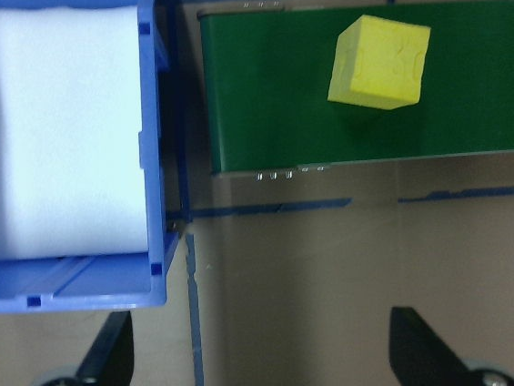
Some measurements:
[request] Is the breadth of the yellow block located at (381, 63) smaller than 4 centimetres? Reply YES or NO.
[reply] NO
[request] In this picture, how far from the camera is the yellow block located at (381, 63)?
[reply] About 35.1 centimetres
